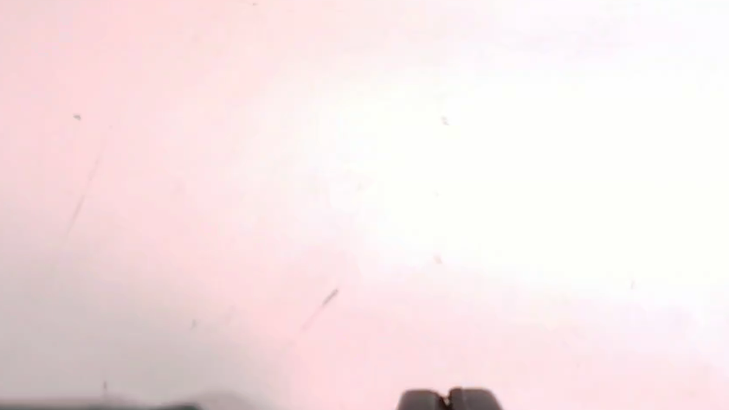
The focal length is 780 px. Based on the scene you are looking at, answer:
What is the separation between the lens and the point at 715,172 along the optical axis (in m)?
0.23

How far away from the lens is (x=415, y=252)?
9.76 inches

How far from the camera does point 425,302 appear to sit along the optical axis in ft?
0.77

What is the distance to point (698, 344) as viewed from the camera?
0.20 metres

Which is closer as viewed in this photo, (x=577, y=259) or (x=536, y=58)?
(x=577, y=259)

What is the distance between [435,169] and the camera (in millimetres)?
268

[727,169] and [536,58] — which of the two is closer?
[727,169]

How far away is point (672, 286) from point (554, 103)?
8.5cm

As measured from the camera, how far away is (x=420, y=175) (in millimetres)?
268

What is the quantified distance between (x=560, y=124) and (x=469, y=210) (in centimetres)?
4.4

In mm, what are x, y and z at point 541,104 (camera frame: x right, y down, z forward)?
(61, -35, 270)

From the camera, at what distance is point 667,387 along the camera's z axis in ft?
0.62

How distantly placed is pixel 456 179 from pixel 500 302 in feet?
0.17

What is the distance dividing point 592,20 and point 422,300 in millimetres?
129

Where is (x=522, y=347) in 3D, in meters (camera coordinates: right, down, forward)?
(0.043, 0.039, 0.212)

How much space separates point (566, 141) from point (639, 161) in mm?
26

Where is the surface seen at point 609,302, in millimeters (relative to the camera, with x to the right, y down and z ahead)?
(68, 27, 212)

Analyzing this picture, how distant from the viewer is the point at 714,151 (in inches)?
9.13

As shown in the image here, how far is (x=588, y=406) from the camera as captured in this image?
0.20 m

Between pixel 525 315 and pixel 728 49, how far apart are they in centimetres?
12.0
